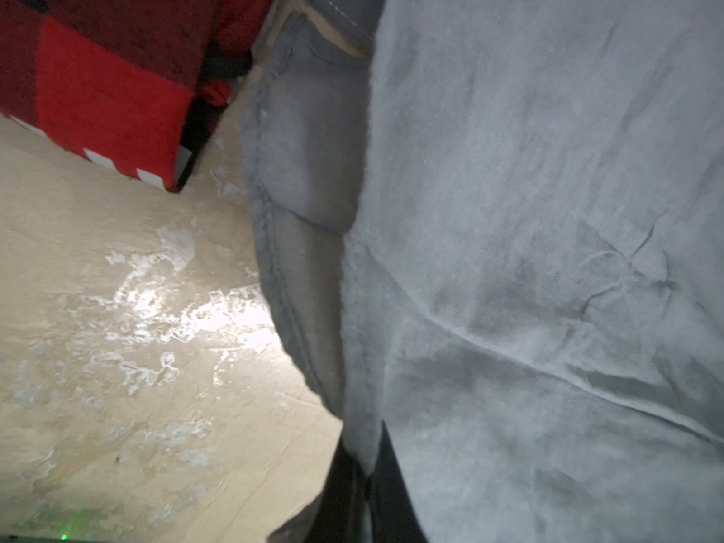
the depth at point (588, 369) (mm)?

198 millimetres

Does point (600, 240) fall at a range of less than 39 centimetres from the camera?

yes

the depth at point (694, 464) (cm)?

23.5 centimetres

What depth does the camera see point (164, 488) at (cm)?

17.3 centimetres

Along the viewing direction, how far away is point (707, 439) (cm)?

23.6 centimetres

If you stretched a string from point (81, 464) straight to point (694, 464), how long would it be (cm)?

40.4 centimetres

